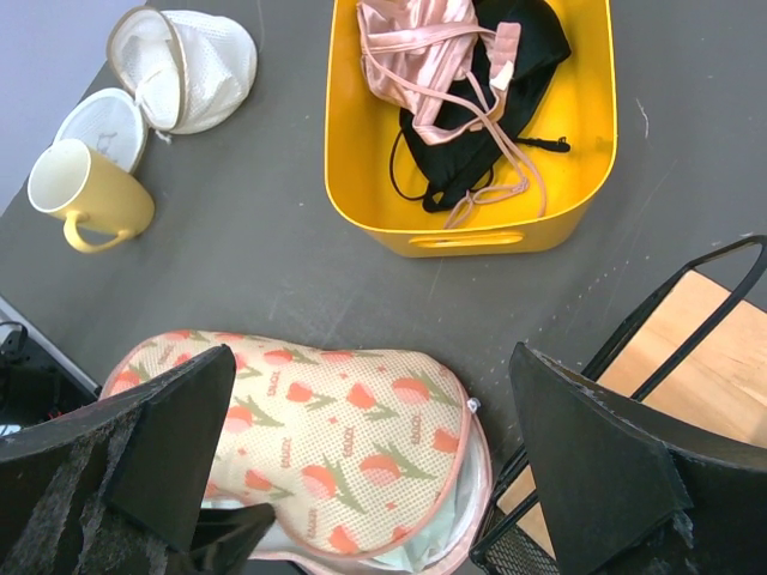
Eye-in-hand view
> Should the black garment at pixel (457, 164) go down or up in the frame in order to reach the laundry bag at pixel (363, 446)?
Down
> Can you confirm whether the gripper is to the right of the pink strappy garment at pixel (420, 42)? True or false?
False
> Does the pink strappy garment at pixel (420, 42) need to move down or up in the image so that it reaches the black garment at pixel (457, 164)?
Down
